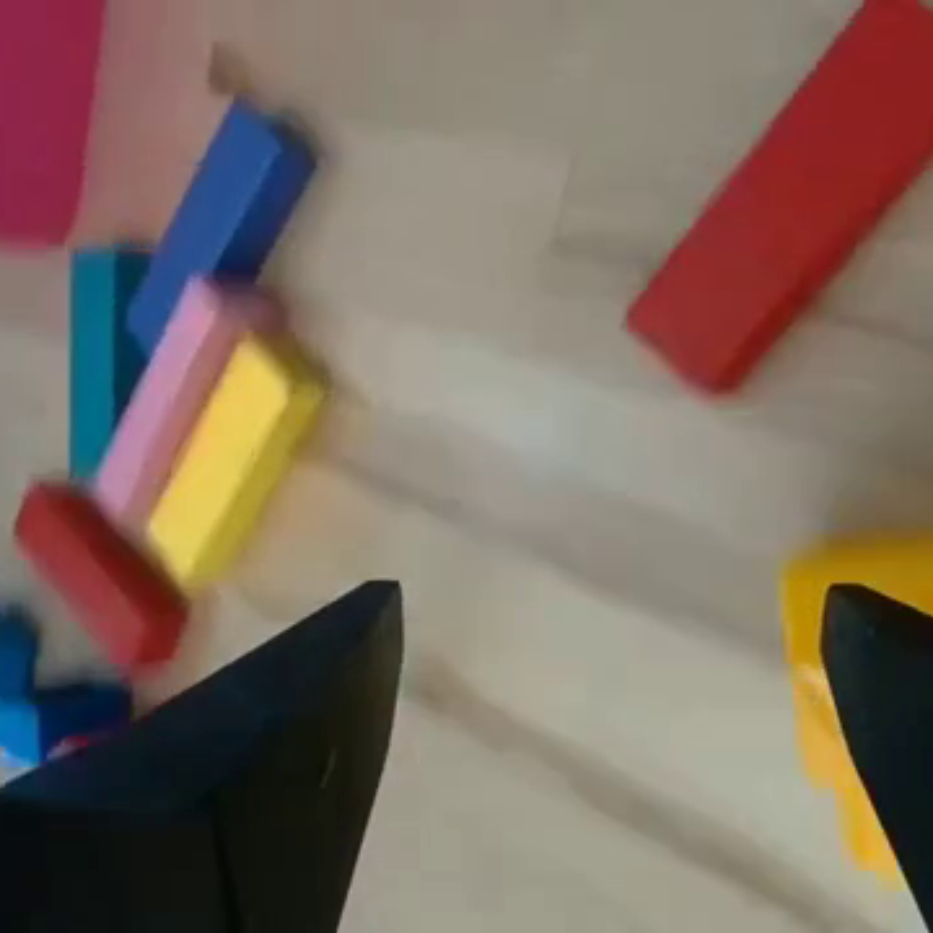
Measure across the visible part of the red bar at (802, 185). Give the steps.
Physical size: about 2.7 cm
Edges: (755, 148), (864, 235)
Size in the image = sqrt((864 - 755)^2 + (235 - 148)^2) = 139 px
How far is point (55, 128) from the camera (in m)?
0.270
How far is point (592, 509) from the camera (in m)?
0.194
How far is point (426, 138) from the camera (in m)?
0.214
